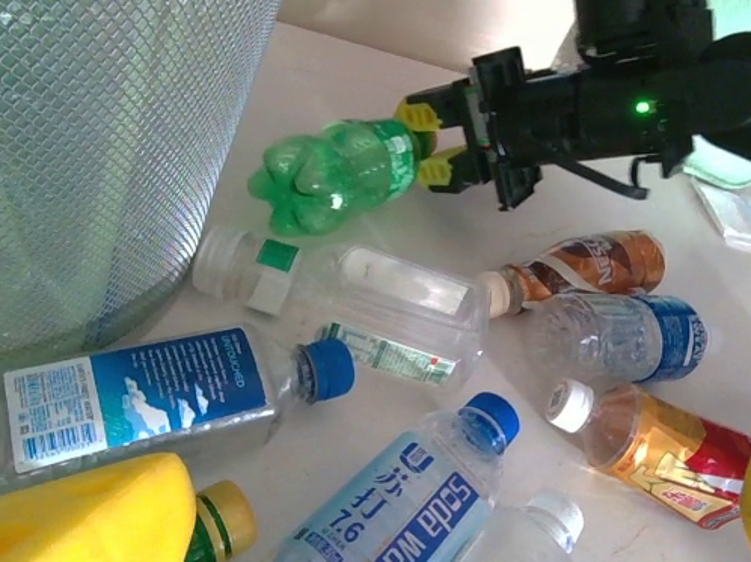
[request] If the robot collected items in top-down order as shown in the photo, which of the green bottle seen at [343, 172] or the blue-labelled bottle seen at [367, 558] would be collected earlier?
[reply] the green bottle
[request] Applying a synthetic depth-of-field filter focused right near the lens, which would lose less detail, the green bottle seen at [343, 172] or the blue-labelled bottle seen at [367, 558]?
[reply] the blue-labelled bottle
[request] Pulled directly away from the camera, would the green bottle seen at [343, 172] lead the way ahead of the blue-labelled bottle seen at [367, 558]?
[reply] yes
